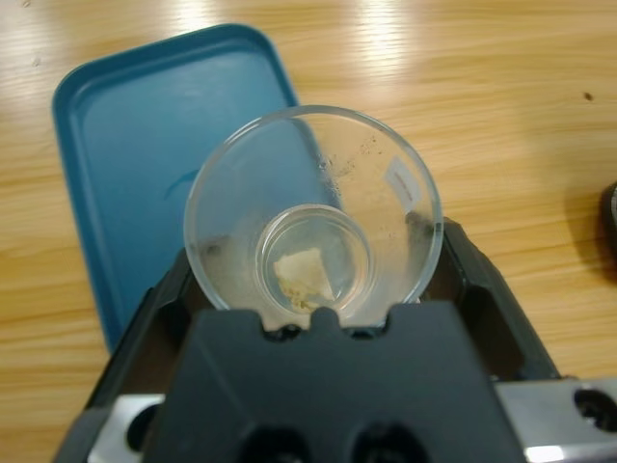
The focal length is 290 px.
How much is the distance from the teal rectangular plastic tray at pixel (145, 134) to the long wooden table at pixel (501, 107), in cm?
28.2 cm.
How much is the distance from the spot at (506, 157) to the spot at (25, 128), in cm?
37.0 cm.
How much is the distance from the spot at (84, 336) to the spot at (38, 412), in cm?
5.4 cm.
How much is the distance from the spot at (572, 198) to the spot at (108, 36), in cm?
39.3 cm.
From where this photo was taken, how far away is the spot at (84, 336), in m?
0.184 m.
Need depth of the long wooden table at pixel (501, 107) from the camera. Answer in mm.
234 mm.
